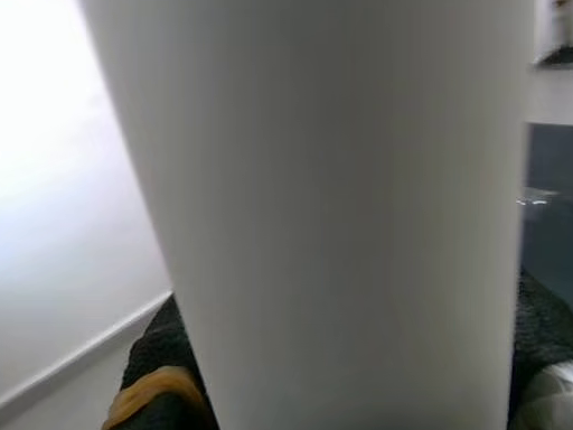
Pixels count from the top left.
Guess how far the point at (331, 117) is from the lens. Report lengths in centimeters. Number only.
4.8
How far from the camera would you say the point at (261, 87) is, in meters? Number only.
0.048
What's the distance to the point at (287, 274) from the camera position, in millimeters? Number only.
54
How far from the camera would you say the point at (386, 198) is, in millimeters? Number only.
50
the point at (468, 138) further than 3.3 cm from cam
yes
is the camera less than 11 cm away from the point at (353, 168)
yes
